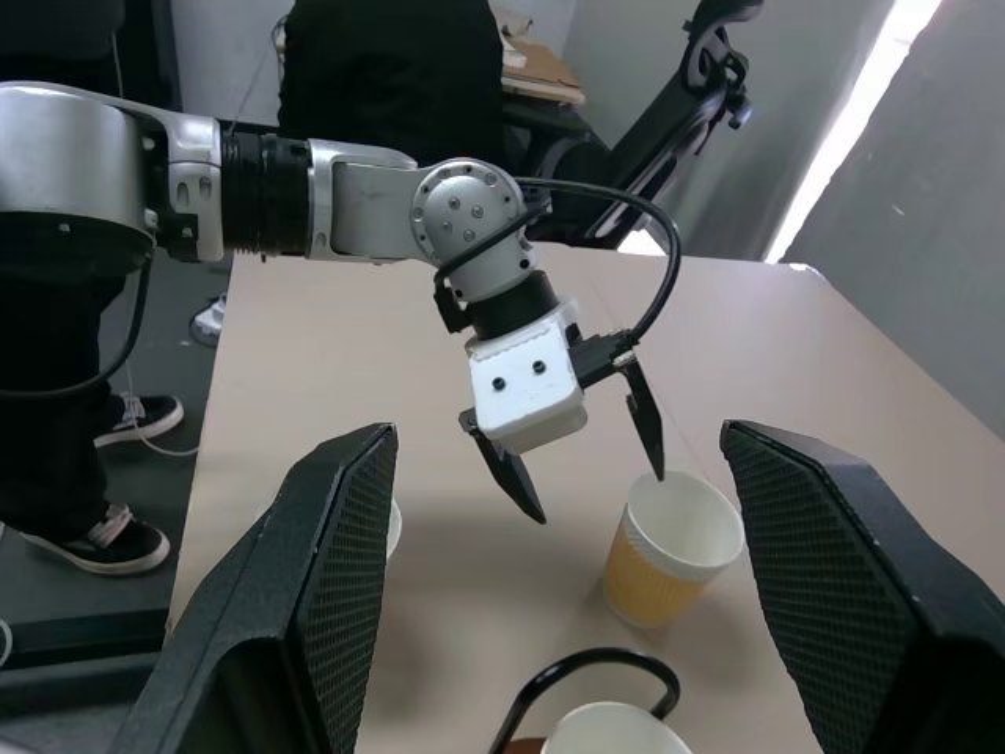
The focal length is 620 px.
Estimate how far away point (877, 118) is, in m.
1.03
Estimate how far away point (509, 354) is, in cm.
28.6
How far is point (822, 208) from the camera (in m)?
1.13
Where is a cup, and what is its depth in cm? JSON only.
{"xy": [679, 534], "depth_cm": 39.8}
